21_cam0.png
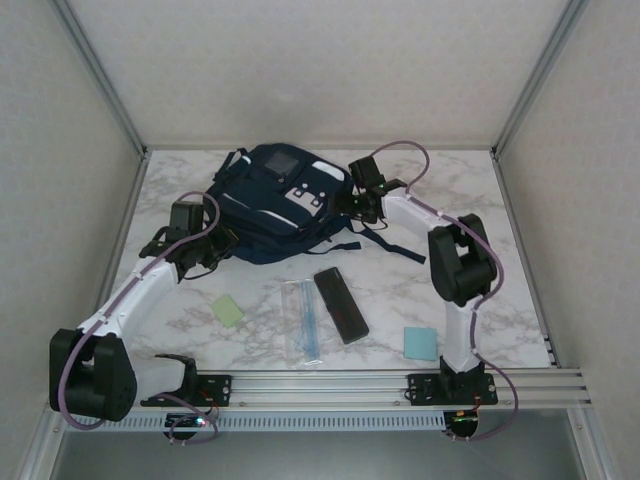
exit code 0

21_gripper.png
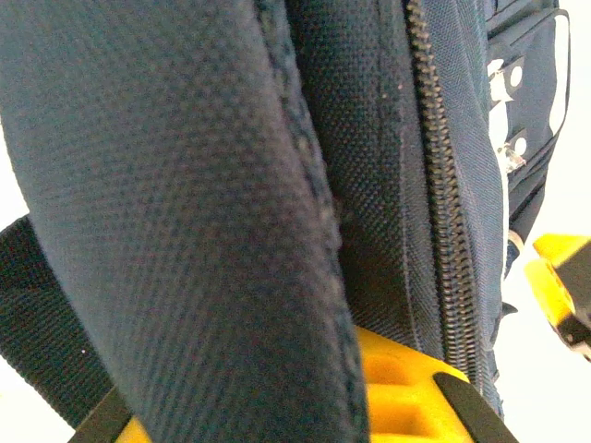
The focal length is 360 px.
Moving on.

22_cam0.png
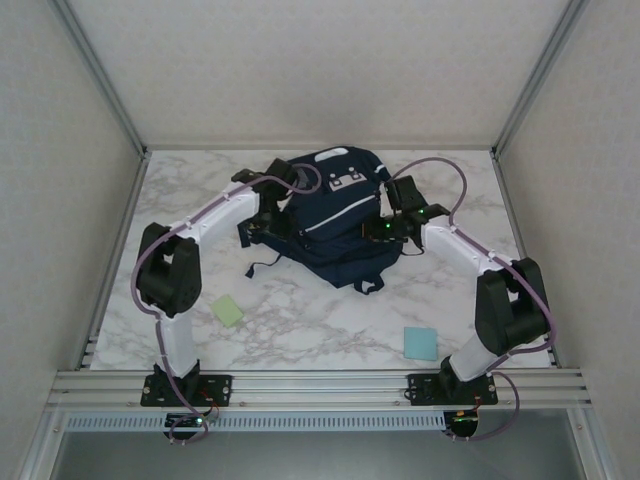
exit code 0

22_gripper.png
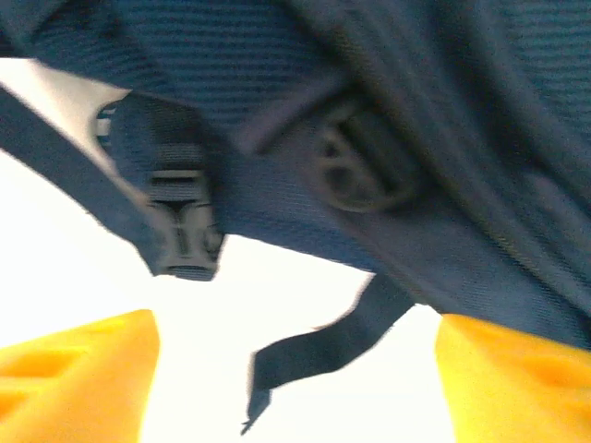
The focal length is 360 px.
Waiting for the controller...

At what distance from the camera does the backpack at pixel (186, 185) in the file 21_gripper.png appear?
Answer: 4.6 cm
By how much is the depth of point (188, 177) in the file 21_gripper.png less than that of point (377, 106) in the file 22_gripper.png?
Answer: 5.1 cm
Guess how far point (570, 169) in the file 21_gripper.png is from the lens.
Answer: 48.5 cm
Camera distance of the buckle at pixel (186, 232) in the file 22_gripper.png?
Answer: 14.4 cm
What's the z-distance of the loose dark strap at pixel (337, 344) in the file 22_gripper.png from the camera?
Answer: 17.7 cm
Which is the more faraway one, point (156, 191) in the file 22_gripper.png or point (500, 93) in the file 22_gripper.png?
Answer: point (156, 191) in the file 22_gripper.png
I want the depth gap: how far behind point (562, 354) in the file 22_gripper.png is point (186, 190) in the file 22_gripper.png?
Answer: 6.8 cm
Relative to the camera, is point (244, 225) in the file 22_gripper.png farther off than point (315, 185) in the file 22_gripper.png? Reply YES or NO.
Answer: YES
